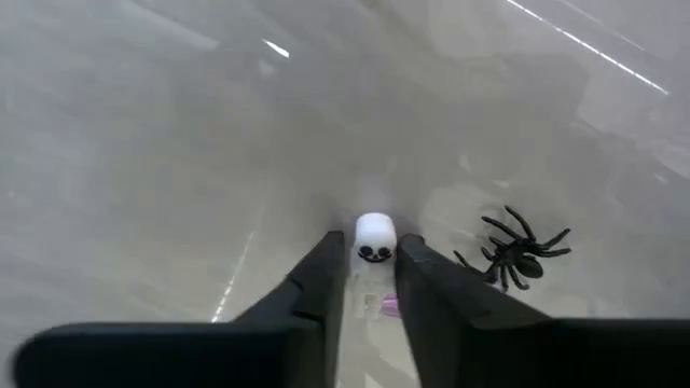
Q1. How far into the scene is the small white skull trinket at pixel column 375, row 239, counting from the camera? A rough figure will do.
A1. 95 millimetres.

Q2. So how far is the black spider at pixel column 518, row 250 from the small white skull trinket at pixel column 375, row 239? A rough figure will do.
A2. 42 millimetres.

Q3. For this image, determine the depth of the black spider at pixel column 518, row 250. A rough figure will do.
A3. 100 millimetres.

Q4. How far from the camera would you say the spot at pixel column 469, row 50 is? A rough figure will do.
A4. 74 millimetres.

